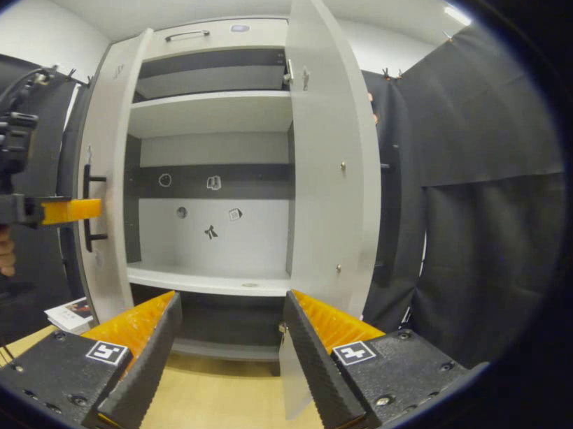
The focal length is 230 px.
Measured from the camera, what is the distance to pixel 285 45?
0.37 metres

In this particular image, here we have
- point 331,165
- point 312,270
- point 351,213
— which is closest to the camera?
point 351,213

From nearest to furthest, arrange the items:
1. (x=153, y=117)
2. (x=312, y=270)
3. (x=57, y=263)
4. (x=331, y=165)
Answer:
(x=331, y=165)
(x=312, y=270)
(x=153, y=117)
(x=57, y=263)

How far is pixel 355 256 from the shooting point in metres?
0.15

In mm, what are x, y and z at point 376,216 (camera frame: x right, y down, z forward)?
(61, 2, 143)

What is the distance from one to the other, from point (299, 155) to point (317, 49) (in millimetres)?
200

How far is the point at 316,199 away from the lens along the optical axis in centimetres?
26.5

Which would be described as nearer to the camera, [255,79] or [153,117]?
[153,117]

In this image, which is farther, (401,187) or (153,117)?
(401,187)

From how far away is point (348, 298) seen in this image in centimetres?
15.3

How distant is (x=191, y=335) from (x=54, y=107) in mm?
1387

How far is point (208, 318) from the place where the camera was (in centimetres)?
64.2

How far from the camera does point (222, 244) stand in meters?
0.67

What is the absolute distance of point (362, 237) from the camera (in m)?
0.14

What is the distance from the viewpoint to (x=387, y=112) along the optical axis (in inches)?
38.06

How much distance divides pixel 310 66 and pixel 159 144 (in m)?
0.59

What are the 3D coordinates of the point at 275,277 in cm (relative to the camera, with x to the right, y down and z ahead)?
(-2.4, 19.2, 58.9)

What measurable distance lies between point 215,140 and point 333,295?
0.61 meters

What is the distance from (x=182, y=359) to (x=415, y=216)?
1193 mm

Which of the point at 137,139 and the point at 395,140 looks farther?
the point at 395,140

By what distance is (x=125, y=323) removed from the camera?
0.08 metres

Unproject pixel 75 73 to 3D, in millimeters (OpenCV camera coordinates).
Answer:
(-1101, -931, 563)

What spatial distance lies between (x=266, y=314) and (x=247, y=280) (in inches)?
10.33
